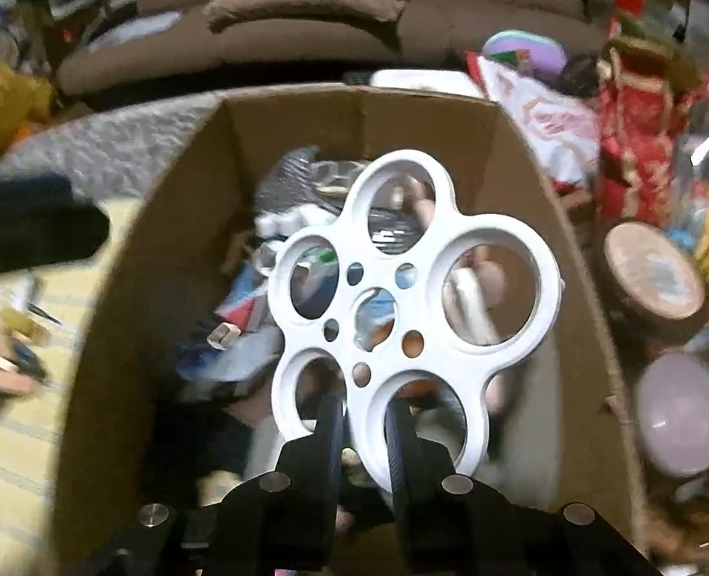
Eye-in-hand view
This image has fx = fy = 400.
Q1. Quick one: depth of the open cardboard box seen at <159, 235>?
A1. 18.3 cm

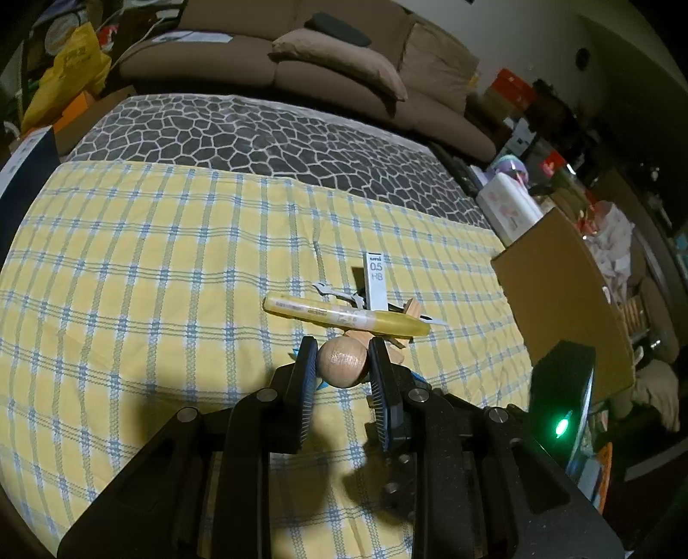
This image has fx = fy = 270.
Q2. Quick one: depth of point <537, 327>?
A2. 31.1 cm

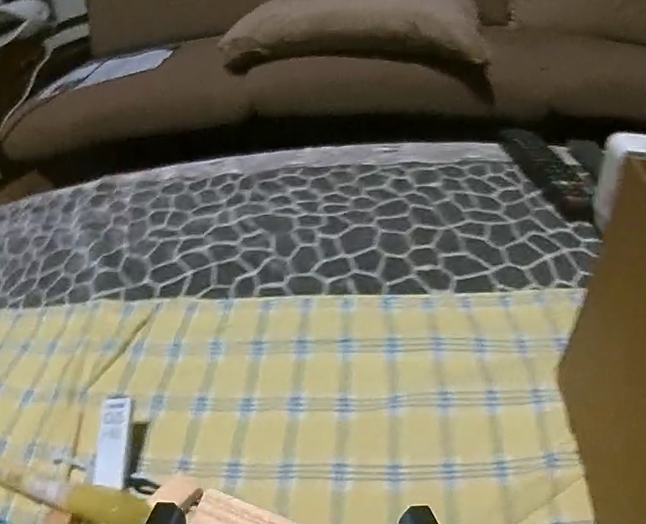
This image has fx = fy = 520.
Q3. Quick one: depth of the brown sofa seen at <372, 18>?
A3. 91.5 cm

